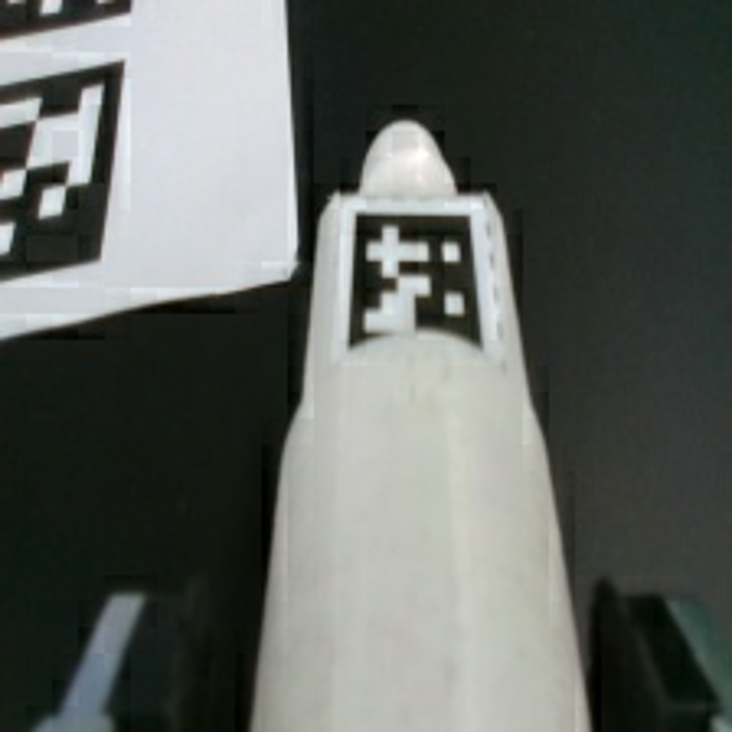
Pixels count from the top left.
Prompt: Could you figure out which of the point at (x=106, y=321) and the point at (x=668, y=31) is farther away?
Response: point at (x=668, y=31)

Prompt: Could you figure out which of the point at (x=635, y=161) and the point at (x=312, y=537) is farther away?
Response: point at (x=635, y=161)

Prompt: How much is the distance from the point at (x=214, y=514) to the point at (x=312, y=537), in mm? Roughly is fine.
Response: 53

Prompt: Distance, the point at (x=668, y=31) to the point at (x=606, y=289), in mm? Roughly is fine.
Response: 68

Prompt: How far is the point at (x=606, y=289) from where the picture was taken, in mm? Roughly is fine.
Response: 124

